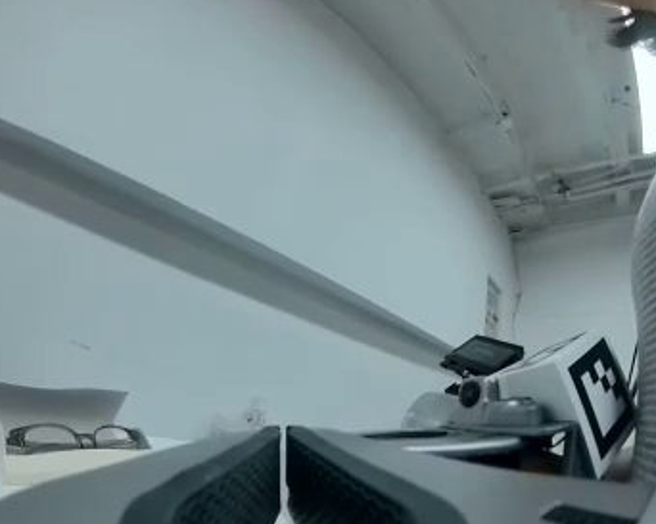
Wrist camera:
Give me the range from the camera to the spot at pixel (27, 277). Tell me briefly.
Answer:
Estimated at 574 mm.
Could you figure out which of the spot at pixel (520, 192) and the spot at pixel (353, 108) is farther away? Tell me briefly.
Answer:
The spot at pixel (520, 192) is the farther one.
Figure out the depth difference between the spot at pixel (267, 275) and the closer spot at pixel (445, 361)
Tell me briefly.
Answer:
About 606 mm further away.
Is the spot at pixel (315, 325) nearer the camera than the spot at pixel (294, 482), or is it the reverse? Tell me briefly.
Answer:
The spot at pixel (294, 482) is nearer.
